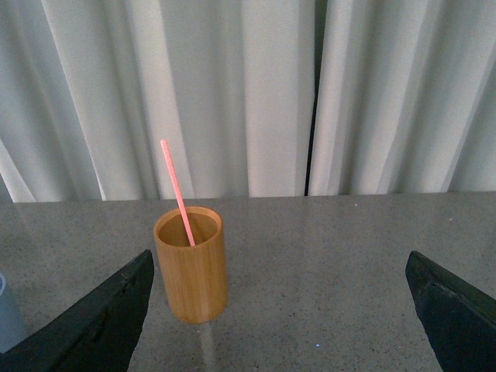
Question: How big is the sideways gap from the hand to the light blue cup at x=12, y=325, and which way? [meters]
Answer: Left by 0.268 m.

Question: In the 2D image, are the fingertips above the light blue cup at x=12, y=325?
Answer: Yes.

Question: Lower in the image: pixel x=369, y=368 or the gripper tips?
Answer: Pixel x=369, y=368.

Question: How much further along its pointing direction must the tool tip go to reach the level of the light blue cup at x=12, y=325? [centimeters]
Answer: ~14.0 cm.

